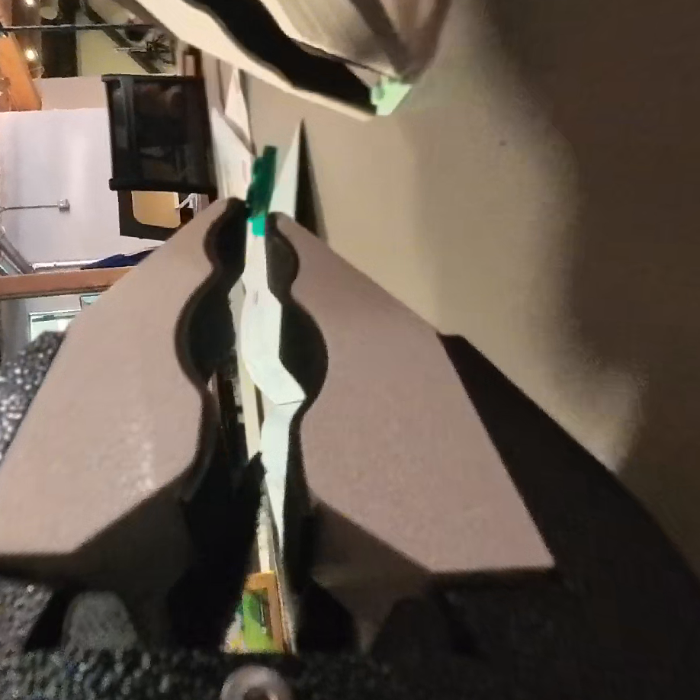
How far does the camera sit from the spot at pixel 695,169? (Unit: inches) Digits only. 3.1
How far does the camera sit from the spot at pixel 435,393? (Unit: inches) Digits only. 3.5
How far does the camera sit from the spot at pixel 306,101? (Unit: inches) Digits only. 10.1
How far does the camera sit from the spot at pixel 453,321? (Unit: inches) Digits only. 5.8
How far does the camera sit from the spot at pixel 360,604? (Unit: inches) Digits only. 3.1
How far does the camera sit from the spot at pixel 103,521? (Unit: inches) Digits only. 2.6
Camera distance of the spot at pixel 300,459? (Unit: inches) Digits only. 3.0
